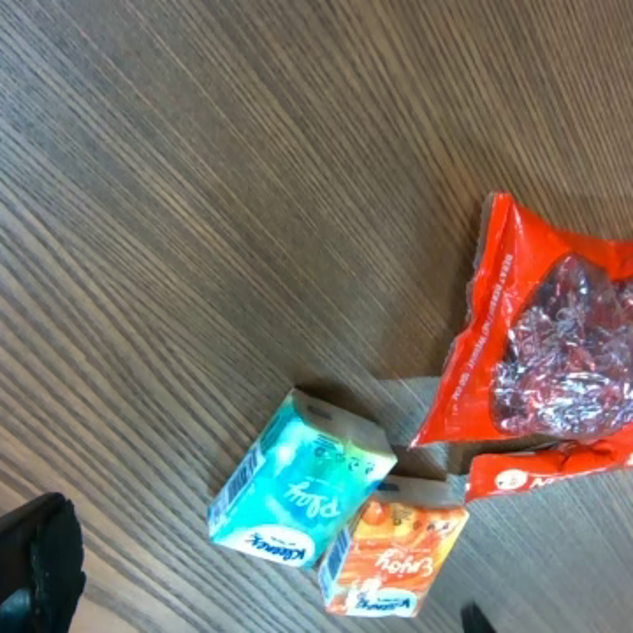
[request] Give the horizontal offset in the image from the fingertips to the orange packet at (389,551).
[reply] right by 1.3 centimetres
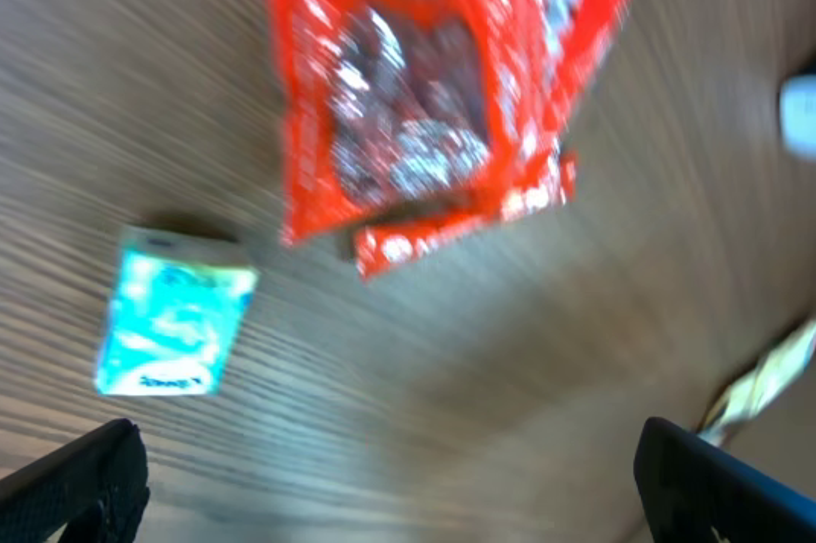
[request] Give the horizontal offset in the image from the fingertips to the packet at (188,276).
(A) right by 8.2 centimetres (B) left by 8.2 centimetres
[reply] B
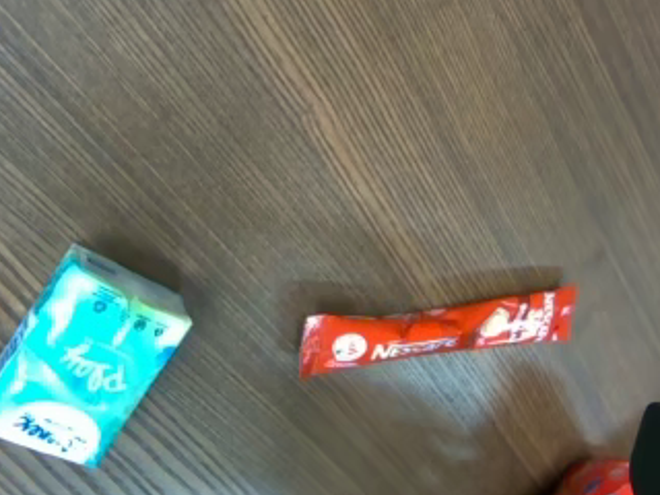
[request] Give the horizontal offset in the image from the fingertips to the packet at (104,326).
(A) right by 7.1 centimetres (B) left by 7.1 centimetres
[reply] B
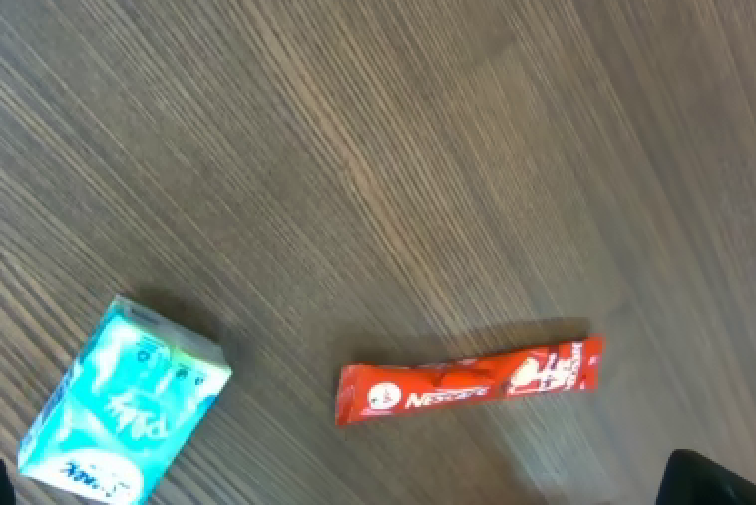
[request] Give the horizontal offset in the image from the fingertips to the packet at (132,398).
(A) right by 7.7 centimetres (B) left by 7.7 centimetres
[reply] B
